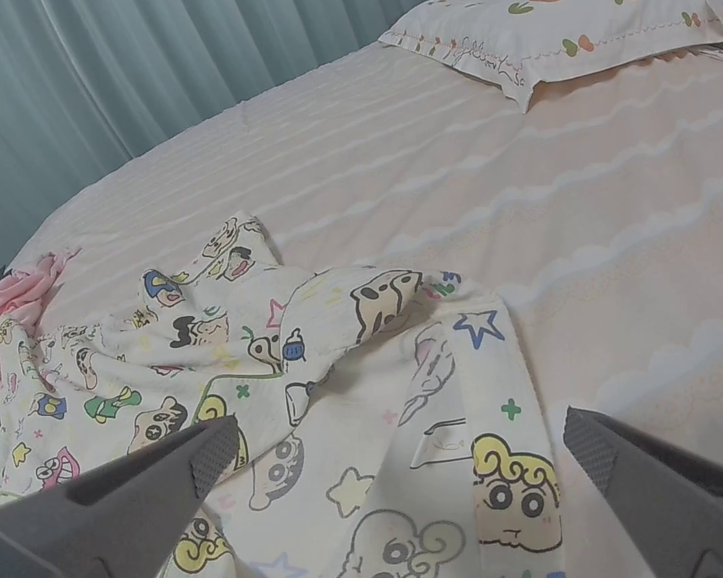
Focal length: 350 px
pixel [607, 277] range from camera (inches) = 6
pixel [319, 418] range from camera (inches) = 7
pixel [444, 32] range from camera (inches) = 21
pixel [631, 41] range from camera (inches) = 12
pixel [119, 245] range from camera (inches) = 20
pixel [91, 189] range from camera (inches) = 45
